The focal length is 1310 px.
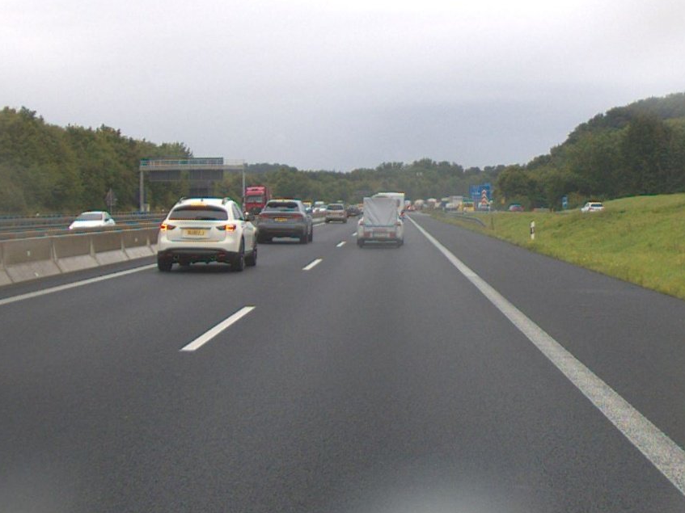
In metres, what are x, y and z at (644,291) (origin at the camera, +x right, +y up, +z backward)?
(5.51, -0.61, -23.52)

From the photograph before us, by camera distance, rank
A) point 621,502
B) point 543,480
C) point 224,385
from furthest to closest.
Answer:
point 224,385 > point 543,480 > point 621,502

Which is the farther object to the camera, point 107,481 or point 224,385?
point 224,385

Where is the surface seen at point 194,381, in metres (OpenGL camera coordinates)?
(-1.26, -1.02, -11.31)

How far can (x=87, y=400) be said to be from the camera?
34.1ft

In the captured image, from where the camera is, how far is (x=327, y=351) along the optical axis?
13708mm

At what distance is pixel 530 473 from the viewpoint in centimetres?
748

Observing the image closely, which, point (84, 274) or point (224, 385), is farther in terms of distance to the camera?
point (84, 274)

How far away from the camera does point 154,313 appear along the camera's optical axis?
18.5 m

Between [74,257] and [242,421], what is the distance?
821 inches

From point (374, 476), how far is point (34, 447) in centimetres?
229

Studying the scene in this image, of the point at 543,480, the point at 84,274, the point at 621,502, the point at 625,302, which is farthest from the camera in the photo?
the point at 84,274

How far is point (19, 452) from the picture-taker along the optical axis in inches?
321

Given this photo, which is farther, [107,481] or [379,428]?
[379,428]

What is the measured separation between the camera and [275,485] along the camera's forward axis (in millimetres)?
7206

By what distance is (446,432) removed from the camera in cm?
885

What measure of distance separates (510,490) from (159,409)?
368 cm

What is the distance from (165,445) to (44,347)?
237 inches

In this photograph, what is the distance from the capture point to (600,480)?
7.32m

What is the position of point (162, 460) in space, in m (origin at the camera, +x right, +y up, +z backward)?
(-1.06, -1.15, -7.84)

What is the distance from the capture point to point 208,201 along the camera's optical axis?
98.4 ft

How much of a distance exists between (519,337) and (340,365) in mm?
3252

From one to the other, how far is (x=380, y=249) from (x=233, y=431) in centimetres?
3886
